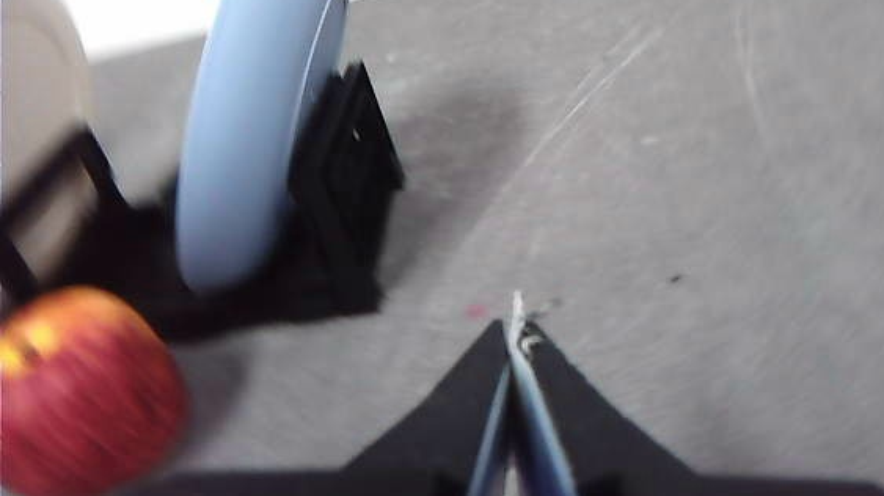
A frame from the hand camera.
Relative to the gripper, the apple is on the left.
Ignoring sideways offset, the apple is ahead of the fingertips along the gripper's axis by 9 cm.
